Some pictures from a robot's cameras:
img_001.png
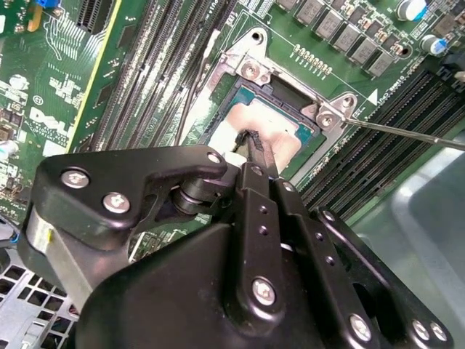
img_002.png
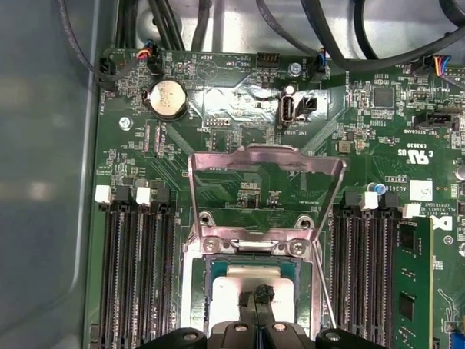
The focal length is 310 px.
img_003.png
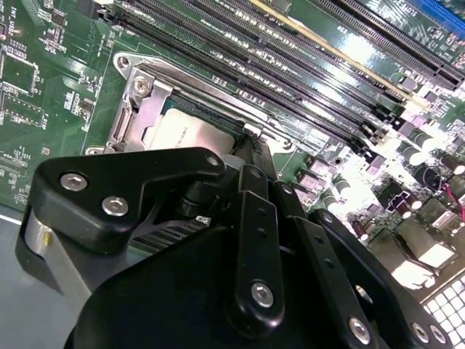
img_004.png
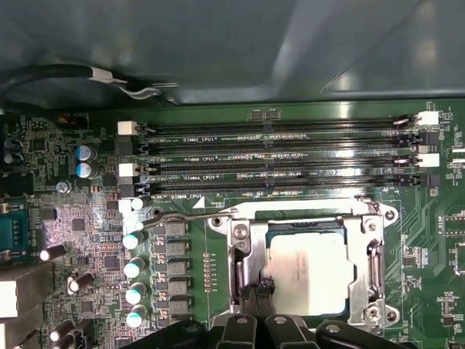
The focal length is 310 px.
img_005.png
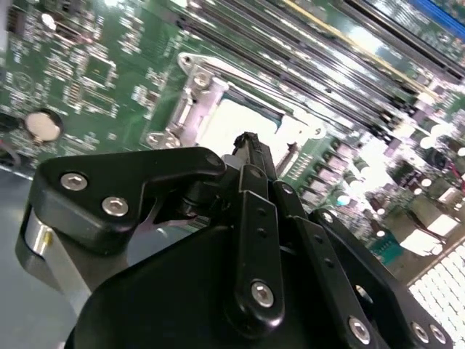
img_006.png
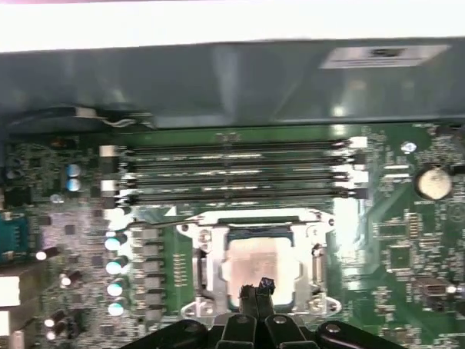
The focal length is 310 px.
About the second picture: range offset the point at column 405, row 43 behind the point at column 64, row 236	44 millimetres
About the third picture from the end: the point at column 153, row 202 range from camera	167 millimetres
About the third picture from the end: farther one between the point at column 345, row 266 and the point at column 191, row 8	The point at column 345, row 266
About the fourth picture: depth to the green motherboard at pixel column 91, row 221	167 millimetres
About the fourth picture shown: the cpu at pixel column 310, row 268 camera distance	158 millimetres
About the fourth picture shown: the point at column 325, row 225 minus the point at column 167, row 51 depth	54 millimetres
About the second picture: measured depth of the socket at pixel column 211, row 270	163 millimetres
